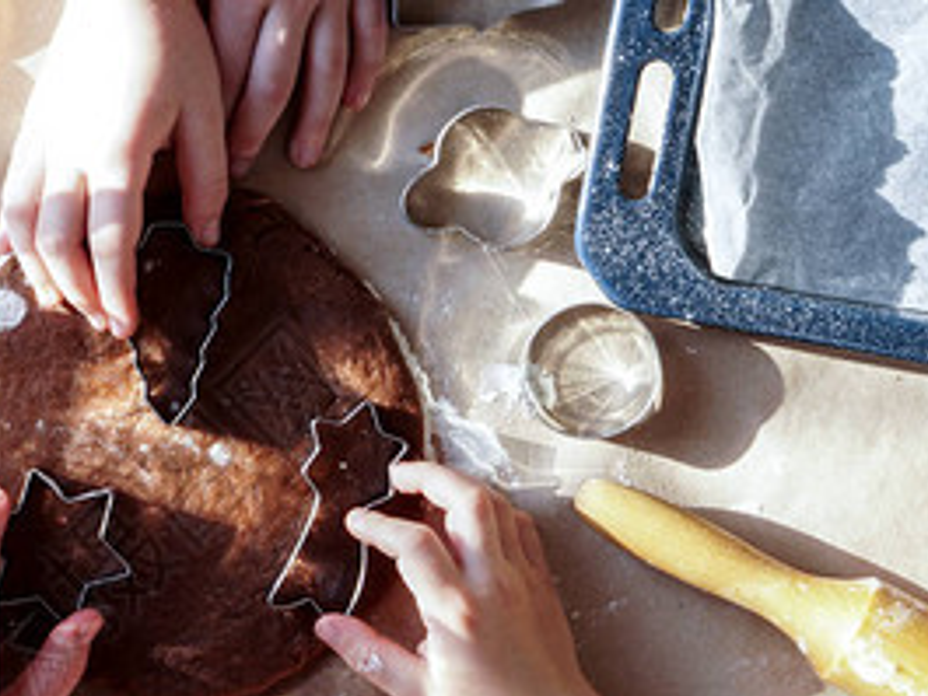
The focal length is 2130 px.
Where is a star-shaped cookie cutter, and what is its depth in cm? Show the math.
Position in the image: (313, 522)
Edges: (299, 606), (369, 403)
Size in pixels = sqrt((369 - 299)^2 + (606 - 403)^2) = 215 px
True size: about 8.3 cm
Distance from the camera = focal length * true size / size in pixels = 2130 * 8.3 / 215 = 82.2 cm
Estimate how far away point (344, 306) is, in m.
0.828
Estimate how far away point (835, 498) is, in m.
0.833
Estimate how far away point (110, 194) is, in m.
0.776
